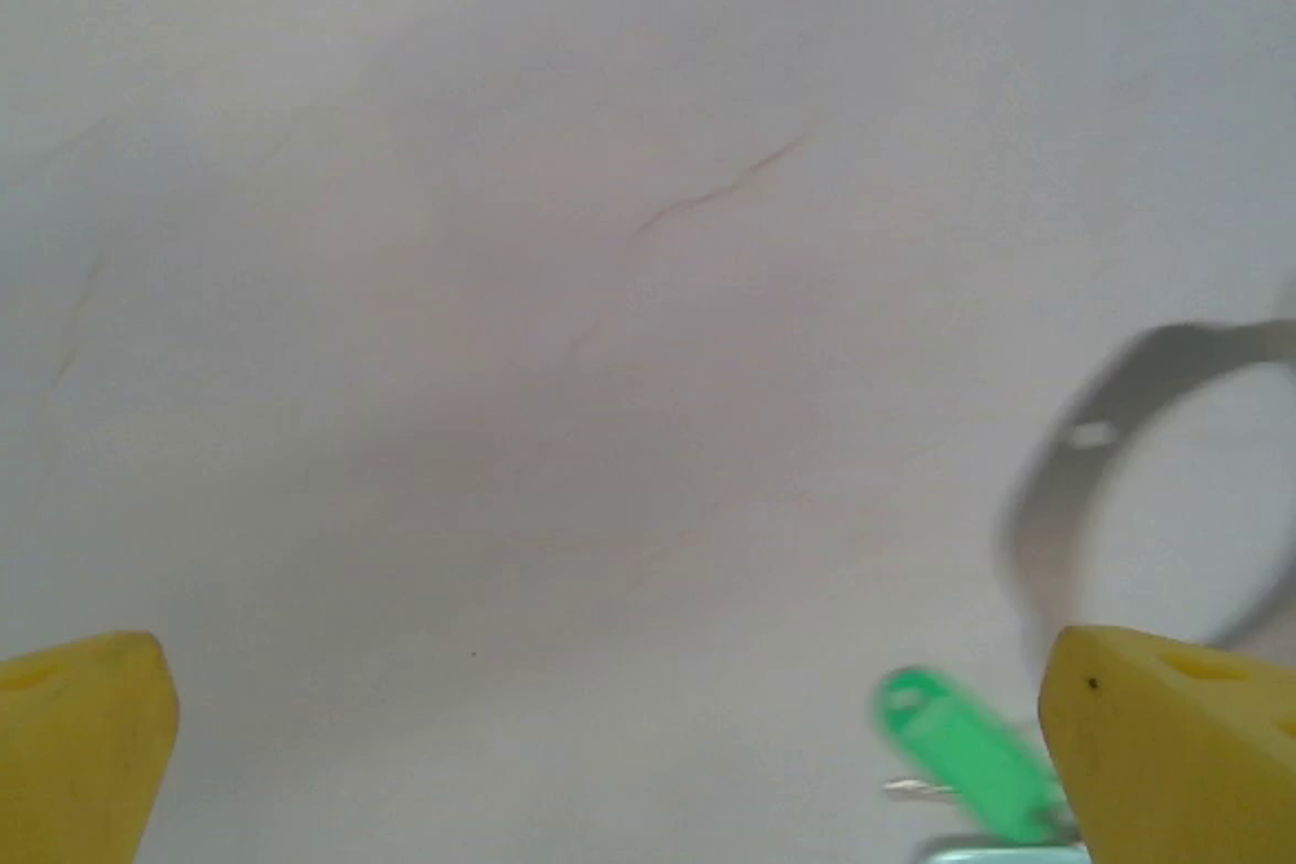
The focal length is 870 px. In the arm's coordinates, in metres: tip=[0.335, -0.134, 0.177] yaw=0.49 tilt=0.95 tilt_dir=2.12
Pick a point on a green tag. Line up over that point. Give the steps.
Green tag: at (962, 750)
Where the gripper would land: (661, 764)
Error right in the picture ≈ 0.079 m
Error up in the picture ≈ 0.001 m
Picture right, in the arm's axes = (cos(yaw), sin(yaw)) = (cos(0.49), sin(0.49)) = (0.882, 0.471)
Picture up, in the arm's axes = (-sin(yaw), cos(yaw)) = (-0.471, 0.882)
Move = error right × picture right + error up × picture up = 0.079 × (0.882, 0.471) + 0.001 × (-0.471, 0.882) = (0.069, 0.038) m
New position = tip + move = (0.335, -0.134) + (0.069, 0.038) = (0.404, -0.096) m
Distance to move = √(0.069² + 0.038²) = 0.079 m
Lined up already (within 0.02 m)? 0.079 ≥ 0.02, so no
